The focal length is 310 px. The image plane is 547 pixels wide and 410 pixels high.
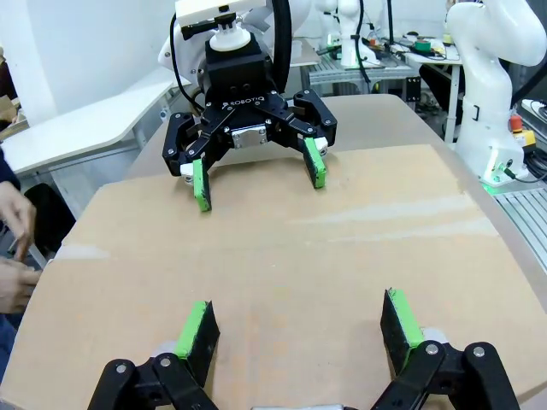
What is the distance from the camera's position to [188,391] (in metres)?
0.081

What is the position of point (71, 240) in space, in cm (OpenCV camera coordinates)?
(-16.8, 2.6, 21.9)

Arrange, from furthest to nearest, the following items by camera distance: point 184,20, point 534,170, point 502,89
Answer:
point 534,170 > point 502,89 > point 184,20

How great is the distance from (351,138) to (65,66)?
5.471 ft

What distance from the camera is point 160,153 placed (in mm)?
587

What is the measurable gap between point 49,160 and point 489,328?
37.58 inches

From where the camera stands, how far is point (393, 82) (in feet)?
6.081

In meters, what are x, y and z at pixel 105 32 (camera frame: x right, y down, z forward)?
(-1.167, -1.231, 1.682)

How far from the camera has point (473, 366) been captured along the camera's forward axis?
0.076 m

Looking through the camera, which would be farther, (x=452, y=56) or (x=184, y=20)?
(x=452, y=56)

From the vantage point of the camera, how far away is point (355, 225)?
19.8 cm

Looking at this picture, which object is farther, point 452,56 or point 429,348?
point 452,56

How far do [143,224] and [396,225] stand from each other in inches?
7.25

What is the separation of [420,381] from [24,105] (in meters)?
1.938

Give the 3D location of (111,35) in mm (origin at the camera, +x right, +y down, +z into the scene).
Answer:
(-1159, -1243, 1760)

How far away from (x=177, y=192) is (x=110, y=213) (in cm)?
6.3

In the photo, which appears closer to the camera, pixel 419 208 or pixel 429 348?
pixel 429 348

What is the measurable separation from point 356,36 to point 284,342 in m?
1.631

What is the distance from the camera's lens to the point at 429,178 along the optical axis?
23.1 centimetres

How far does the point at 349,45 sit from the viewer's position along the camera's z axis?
4.765ft

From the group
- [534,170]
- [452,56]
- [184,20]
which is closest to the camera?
[184,20]

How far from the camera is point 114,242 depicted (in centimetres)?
21.1

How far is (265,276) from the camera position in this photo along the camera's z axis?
0.561 feet
